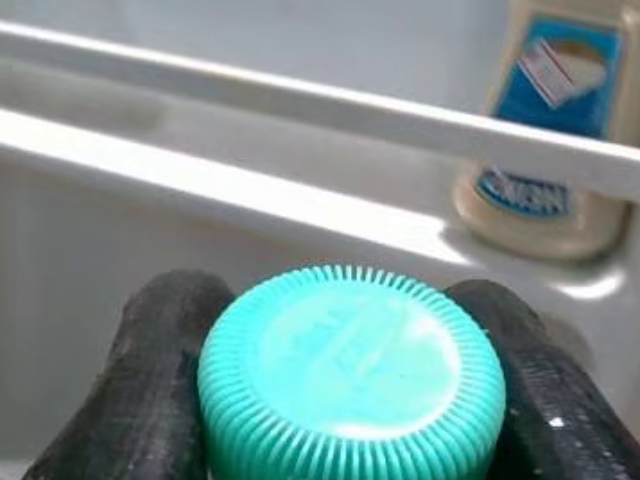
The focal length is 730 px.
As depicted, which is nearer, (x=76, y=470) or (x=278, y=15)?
(x=76, y=470)

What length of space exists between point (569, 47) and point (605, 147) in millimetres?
35

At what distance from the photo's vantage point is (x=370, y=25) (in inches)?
11.68

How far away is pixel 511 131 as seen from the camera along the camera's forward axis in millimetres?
233

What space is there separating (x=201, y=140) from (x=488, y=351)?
26.5 centimetres

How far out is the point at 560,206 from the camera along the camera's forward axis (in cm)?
24.0

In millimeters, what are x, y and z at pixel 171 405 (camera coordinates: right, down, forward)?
(-14, 15, 65)

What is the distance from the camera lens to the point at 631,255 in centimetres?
23.4

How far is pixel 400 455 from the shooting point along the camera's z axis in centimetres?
6.3

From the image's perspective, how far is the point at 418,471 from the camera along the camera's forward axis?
64 mm

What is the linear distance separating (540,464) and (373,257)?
7.80 inches

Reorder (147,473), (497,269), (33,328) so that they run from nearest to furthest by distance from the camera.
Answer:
1. (147,473)
2. (497,269)
3. (33,328)

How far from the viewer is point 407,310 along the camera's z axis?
7.7cm

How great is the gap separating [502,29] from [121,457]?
0.832 feet

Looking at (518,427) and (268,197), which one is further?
(268,197)

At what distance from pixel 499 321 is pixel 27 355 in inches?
16.28

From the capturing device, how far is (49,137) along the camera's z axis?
0.312m

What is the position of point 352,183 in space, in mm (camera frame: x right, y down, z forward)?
(12, -22, 290)

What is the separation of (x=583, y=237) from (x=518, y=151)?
3.6 centimetres

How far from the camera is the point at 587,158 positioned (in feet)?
0.743

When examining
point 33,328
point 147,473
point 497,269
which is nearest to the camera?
point 147,473

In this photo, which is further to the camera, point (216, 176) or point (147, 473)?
point (216, 176)

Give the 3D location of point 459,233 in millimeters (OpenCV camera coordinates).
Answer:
(48, -2, 254)
